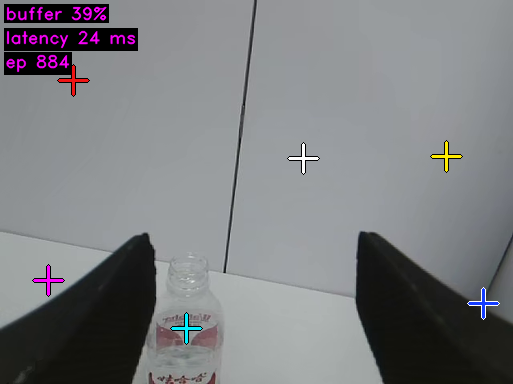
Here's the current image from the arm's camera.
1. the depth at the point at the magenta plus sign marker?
approx. 21.9 inches
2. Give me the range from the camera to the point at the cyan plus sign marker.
approx. 11.4 inches
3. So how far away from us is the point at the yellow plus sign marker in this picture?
approx. 19.5 inches
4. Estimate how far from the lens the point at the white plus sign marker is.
approx. 20.4 inches
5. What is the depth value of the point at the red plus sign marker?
approx. 20.3 inches
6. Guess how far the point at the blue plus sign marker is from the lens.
approx. 22.7 inches
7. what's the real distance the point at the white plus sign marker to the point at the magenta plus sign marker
approx. 15.5 inches
